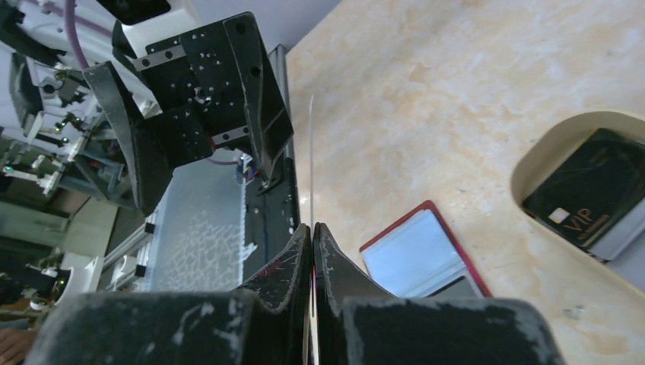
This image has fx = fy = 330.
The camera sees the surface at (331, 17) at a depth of 27 in.
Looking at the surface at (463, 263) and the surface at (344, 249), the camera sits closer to the surface at (463, 263).
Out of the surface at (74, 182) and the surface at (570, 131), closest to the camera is the surface at (570, 131).
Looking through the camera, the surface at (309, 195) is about 20 in away.
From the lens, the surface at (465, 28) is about 17 in away.
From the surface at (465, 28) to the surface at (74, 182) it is 159 in.
